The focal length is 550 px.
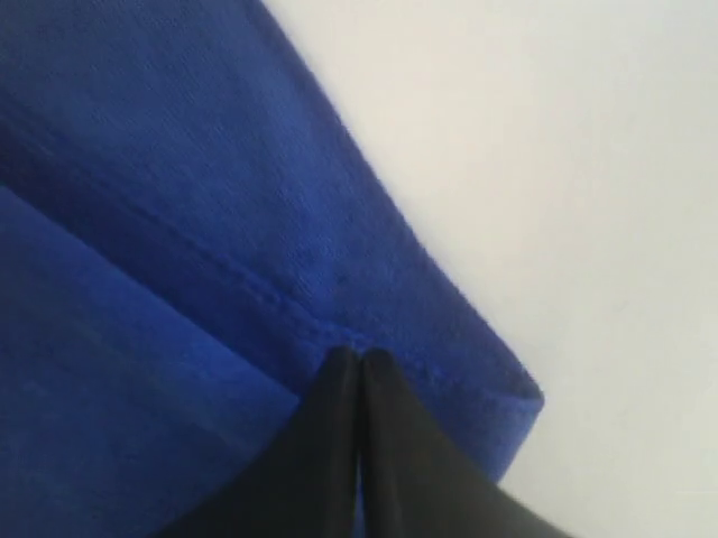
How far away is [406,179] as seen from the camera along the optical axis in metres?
0.147

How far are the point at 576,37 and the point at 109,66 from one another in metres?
0.116

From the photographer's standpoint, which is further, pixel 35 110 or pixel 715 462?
pixel 715 462

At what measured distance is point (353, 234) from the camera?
0.484 ft

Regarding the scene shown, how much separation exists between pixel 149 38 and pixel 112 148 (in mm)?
28

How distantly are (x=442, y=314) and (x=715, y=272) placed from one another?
76mm

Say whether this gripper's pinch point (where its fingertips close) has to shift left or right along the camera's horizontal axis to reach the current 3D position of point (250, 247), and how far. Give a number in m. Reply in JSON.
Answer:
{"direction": "left", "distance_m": 0.027}

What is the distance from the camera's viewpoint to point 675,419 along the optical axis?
16.2cm

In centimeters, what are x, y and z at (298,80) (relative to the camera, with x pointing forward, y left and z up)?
(14.1, 1.5, 4.2)

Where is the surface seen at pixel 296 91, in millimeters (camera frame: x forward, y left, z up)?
(141, 16, 39)

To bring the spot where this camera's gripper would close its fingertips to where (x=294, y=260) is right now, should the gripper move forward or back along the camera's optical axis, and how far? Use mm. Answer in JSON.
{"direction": "forward", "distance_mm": 25}

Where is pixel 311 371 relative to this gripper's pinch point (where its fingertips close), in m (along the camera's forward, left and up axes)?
(0.028, 0.012, -0.002)

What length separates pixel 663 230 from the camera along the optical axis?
0.152 m

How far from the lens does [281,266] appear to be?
14.5cm

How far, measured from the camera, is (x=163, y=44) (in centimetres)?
13.6

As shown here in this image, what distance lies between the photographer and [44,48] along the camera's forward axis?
0.133 meters

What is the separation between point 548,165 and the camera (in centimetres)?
14.8

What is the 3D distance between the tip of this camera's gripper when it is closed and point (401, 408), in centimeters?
3.1

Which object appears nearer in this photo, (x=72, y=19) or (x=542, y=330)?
(x=72, y=19)

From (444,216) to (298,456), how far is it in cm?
8.9

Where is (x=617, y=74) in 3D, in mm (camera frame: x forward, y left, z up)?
(143, -66, 44)

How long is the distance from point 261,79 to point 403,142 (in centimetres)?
3.9

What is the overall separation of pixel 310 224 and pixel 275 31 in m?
0.049

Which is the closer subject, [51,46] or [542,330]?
[51,46]

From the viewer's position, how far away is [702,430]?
163 mm
